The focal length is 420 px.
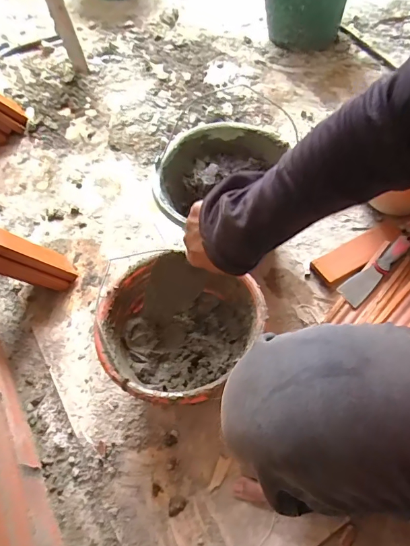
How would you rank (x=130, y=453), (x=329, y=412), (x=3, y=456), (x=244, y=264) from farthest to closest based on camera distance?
(x=130, y=453) → (x=3, y=456) → (x=244, y=264) → (x=329, y=412)

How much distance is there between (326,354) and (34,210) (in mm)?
864

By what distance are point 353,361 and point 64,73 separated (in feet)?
4.194

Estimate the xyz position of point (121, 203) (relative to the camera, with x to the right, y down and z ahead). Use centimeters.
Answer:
(-18.0, -15.1, 97.3)

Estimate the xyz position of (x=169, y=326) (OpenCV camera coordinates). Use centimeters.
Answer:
(-5.4, 8.9, 68.0)

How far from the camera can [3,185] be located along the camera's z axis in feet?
3.371

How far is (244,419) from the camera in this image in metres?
0.263

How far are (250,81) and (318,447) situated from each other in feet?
3.885

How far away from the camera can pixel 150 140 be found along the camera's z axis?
3.518 feet

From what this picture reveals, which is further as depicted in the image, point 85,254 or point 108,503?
point 85,254

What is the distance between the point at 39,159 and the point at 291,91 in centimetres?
67.3

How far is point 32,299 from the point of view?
0.844m

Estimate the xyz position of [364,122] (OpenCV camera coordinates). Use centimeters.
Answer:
(13.7, -12.8, 35.2)

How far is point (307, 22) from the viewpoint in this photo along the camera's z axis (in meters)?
1.202

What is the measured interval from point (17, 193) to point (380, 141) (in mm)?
873

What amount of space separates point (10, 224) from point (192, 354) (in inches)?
21.50

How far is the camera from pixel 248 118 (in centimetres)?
113.0

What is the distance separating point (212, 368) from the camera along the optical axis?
2.112ft

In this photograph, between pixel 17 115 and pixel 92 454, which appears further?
pixel 17 115

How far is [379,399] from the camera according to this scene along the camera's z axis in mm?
245

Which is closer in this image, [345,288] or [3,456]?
[3,456]

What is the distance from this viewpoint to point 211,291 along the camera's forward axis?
70.5 centimetres

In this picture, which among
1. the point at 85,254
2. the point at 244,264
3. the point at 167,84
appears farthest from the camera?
the point at 167,84
